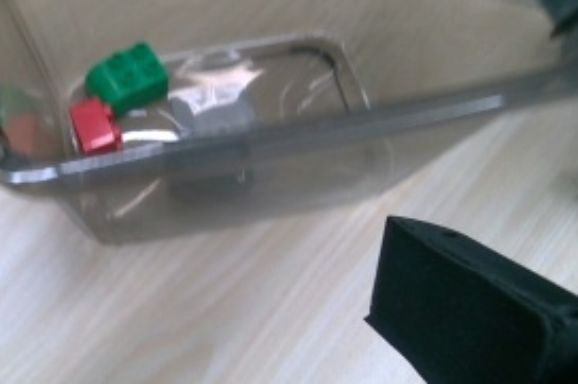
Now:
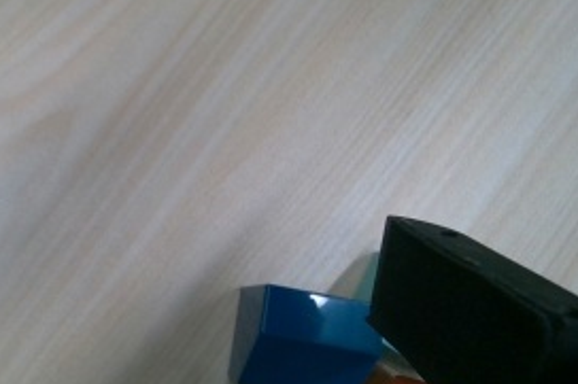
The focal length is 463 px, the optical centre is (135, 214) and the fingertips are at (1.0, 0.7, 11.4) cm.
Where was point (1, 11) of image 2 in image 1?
[165, 270]
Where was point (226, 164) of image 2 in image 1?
out of view
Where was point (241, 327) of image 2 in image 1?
out of view
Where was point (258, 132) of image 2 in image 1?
[338, 369]
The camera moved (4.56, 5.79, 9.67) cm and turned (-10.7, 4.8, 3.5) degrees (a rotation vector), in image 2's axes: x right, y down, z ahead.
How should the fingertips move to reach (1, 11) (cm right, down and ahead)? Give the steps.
Match in image 1: (165, 270)
Lens distortion: small
Corrected for the turn = (165, 270) rotated by (10.7, -4.8, -3.5) degrees = (127, 182)
Parallax in y = 182 - 11 = 171 px
Pixels from centre = 182 - 214 = -32 px
Depth = (focal length · move down - pixels from centre · move ahead) / parallax = (463 · 5.79 - (-32) · 9.67) / 171 = (2680.77 - (-309.44)) / 171 = 2990.21 / 171 = 17.5 cm
Right of the camera = (x - centre x) · depth / focal length = (1 - 135) · 17.5 / 463 = -5.1 cm
Down from the camera = (y - centre y) · depth / focal length = (11 - 214) · 17.5 / 463 = -7.7 cm
From the fingertips = (right, down, depth) - fingertips = (-5.1, -7.7, 17.5) - (1.0, 0.7, 11.4) = (-6.1, -8.4, 6.1) cm
Between the fingers? no
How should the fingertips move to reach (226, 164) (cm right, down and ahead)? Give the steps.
Match in image 1: out of view, so can't triangulate
Depth ≈ 16.1 cm
Right of the camera = (x - centre x) · depth / focal length = (226 - 135) · 16.1 / 463 = 3.2 cm
Down from the camera = (y - centre y) · depth / focal length = (164 - 214) · 16.1 / 463 = -1.7 cm
From the fingertips = (right, down, depth) - fingertips = (3.2, -1.7, 16.1) - (1.0, 0.7, 11.4) = (2.2, -2.4, 4.7) cm
Between the fingers? no
